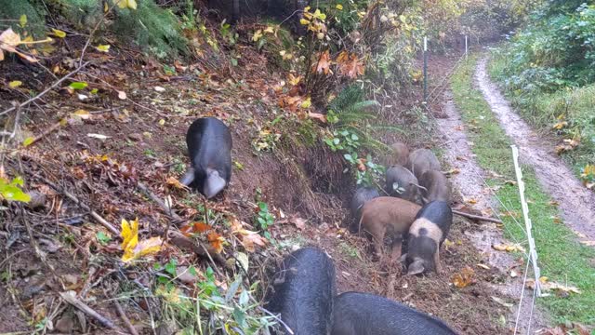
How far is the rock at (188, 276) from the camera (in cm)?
303.9
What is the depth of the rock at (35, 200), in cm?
299.8
